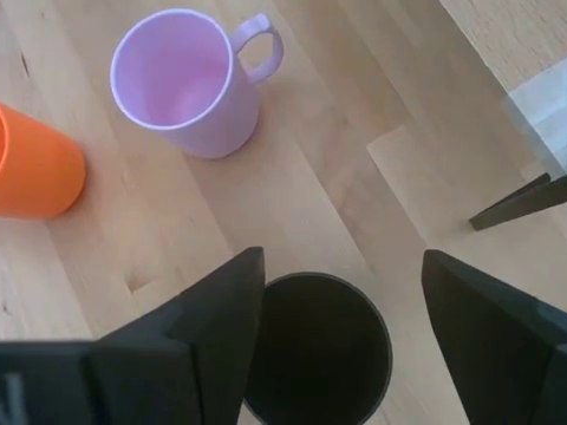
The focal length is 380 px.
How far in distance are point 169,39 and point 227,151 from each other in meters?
0.09

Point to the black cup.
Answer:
(315, 344)

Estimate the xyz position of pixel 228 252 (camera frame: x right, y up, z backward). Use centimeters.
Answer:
(-4.5, -3.3, -32.2)

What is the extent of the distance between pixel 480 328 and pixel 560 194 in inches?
4.87

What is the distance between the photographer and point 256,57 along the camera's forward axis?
344 mm

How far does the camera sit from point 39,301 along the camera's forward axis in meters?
0.35

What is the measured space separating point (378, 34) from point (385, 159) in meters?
0.11

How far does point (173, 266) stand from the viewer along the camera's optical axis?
12.98 inches

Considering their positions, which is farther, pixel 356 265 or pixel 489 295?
pixel 356 265

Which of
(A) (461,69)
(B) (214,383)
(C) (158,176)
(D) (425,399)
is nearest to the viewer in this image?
(B) (214,383)

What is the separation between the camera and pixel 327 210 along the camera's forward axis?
0.31 m

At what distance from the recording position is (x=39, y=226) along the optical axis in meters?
0.36

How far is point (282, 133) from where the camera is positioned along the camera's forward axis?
1.079ft

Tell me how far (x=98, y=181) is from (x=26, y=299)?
121 millimetres

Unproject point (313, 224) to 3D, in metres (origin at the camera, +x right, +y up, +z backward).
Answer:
(0.025, -0.010, -0.312)

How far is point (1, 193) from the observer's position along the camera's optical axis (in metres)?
0.28

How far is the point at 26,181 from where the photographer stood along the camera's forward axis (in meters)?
0.29

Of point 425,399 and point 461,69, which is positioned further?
point 461,69
